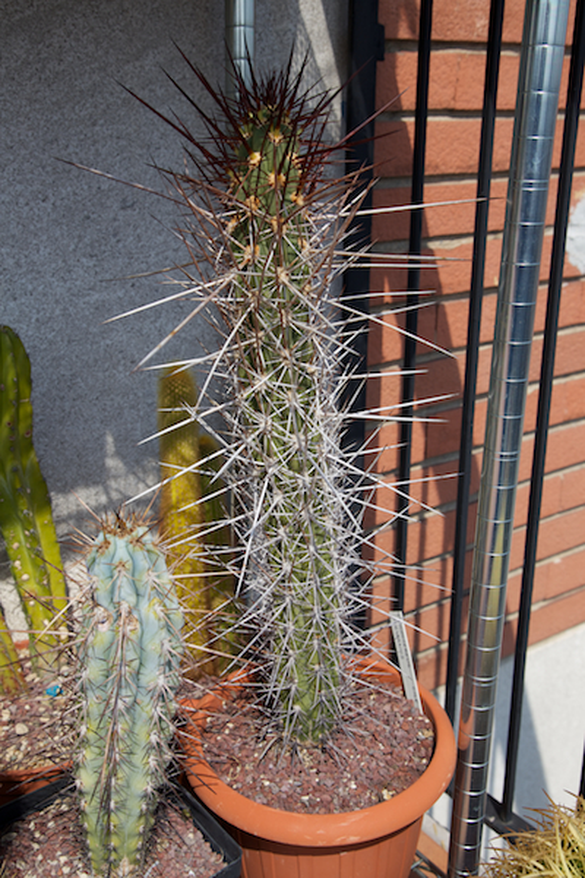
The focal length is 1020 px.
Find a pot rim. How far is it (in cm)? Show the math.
Position in the image: (329, 821)
Opposite edges: (206, 804), (452, 771)
Apparent size = √((452 - 206)² + (804 - 771)²) = 248 px
Actual size ≈ 22.5 cm
Depth = focal length × actual size / apparent size = 1020 × 22.5 / 248 = 92.5 cm
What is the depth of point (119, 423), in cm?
117.7
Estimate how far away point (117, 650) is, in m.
0.839
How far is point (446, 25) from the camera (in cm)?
127.8
